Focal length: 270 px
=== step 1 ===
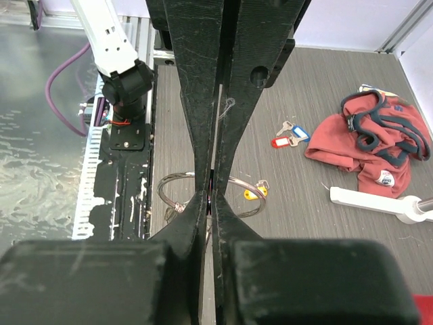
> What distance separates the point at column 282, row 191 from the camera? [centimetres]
56.5
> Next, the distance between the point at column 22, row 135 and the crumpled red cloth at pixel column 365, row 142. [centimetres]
73.2
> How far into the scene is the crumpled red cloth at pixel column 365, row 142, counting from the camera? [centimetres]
58.6
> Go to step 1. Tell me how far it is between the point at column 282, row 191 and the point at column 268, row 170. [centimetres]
5.5
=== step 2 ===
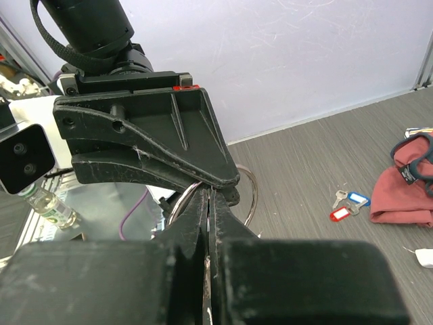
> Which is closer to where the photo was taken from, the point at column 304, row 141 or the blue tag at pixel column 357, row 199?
blue tag at pixel column 357, row 199
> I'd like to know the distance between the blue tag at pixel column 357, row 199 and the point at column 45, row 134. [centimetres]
61.4
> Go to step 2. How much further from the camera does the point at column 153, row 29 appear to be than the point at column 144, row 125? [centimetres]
45.1
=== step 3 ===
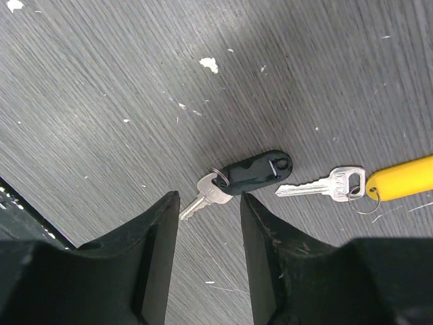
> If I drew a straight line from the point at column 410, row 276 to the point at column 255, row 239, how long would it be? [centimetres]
6.7
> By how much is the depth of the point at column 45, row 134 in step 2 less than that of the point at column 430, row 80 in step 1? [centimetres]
52.0
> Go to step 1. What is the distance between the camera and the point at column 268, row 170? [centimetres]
58.1
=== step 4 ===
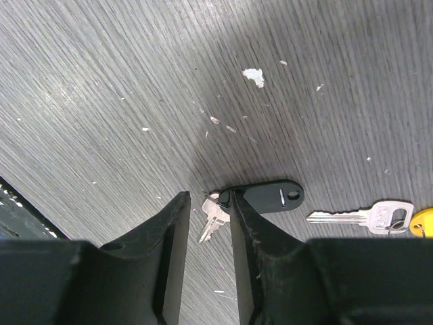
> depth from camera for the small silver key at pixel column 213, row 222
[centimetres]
17.3
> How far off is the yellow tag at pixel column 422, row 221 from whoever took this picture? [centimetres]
13.8
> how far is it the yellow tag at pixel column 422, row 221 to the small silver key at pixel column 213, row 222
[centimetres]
11.6
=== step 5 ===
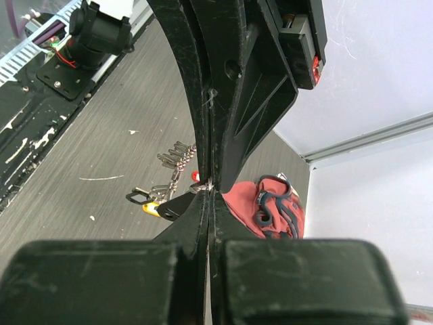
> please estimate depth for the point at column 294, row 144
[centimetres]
98.8
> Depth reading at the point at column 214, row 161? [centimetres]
15.4
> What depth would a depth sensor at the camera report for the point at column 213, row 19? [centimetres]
10.4
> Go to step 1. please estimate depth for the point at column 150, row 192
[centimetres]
52.8
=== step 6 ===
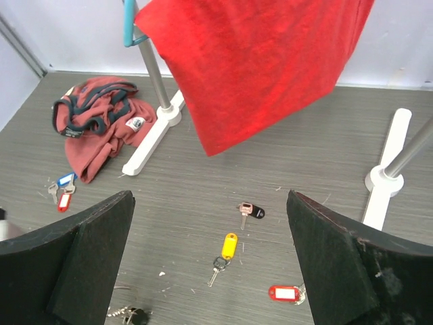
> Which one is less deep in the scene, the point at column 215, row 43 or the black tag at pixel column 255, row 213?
point at column 215, row 43
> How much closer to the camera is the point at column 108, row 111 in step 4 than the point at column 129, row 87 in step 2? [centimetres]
5.3
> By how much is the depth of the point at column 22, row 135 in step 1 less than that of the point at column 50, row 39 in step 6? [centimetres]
23.5
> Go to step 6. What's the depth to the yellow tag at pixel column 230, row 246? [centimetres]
47.8
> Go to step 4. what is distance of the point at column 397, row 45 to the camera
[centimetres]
9.7
